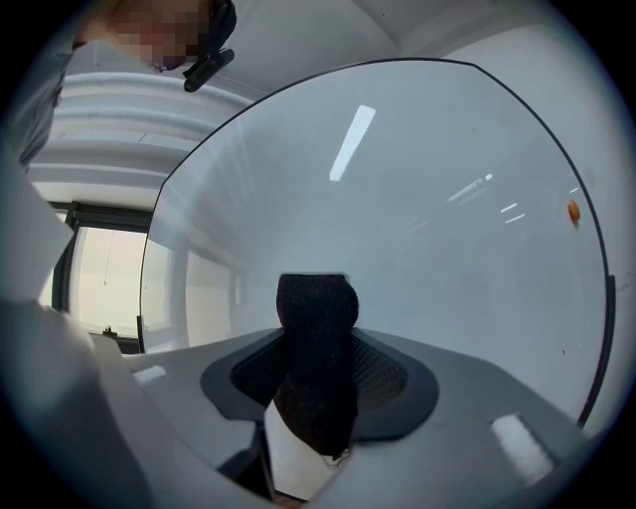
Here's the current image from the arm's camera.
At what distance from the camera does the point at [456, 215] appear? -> Looks like 0.111 m.
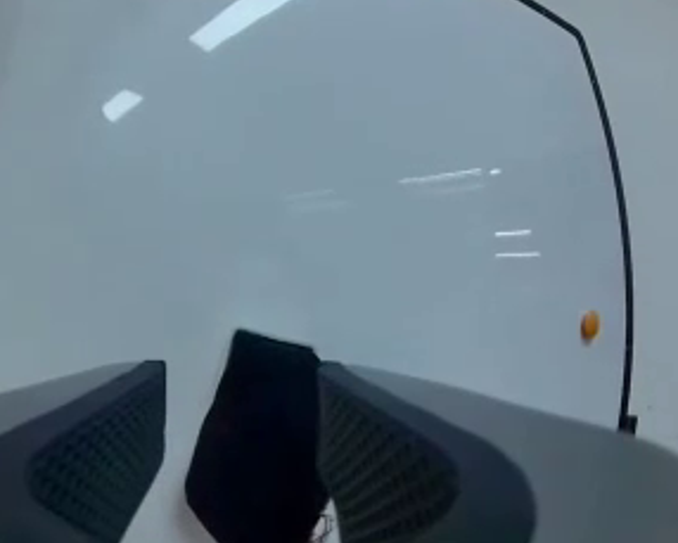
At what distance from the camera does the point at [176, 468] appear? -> Looks like 0.216 m.
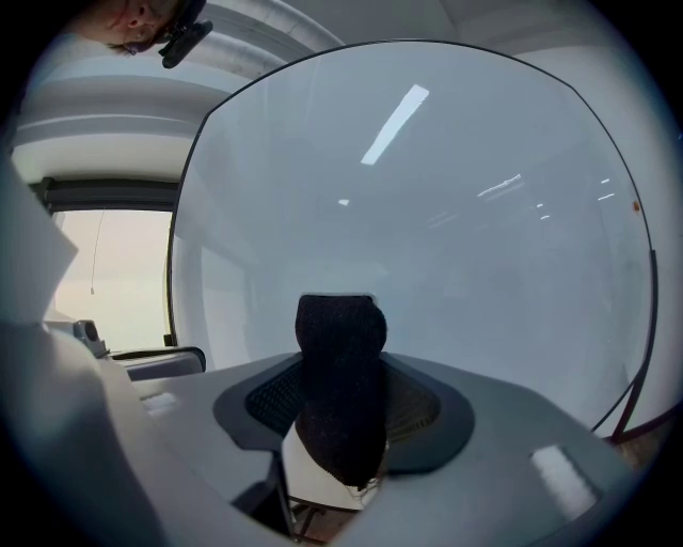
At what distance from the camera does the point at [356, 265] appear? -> Looks like 0.138 m.
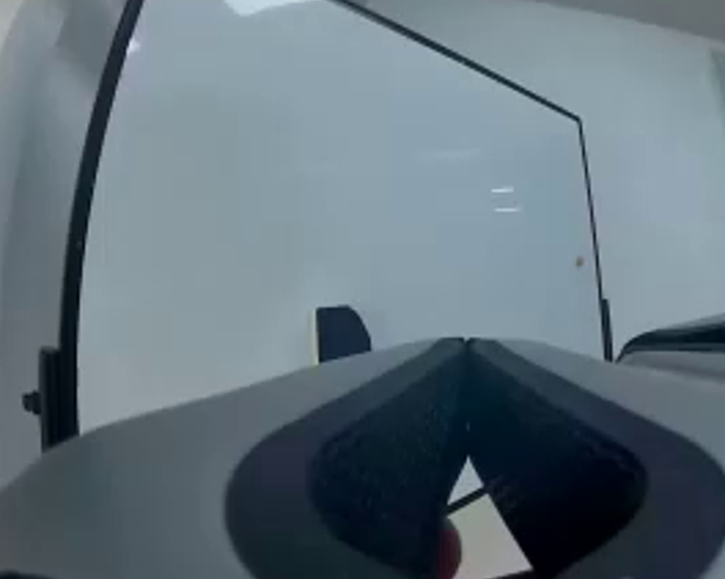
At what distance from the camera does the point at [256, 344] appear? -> Looks like 0.584 m.
